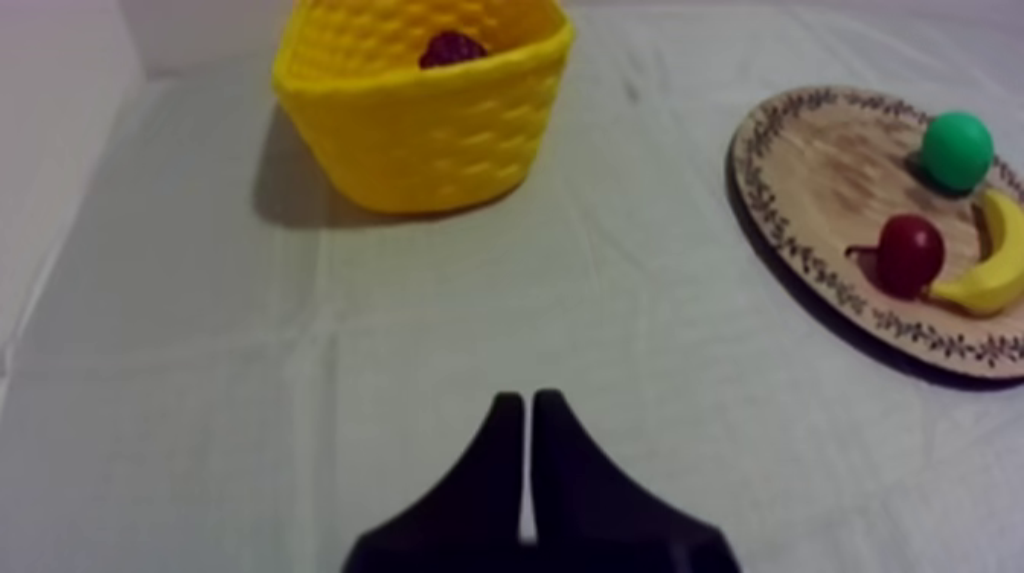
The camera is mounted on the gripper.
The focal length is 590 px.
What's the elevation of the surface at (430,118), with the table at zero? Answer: 0.086 m.
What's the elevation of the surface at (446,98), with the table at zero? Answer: 0.098 m.
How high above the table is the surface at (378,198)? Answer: 0.019 m.
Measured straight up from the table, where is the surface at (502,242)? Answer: 0.000 m.
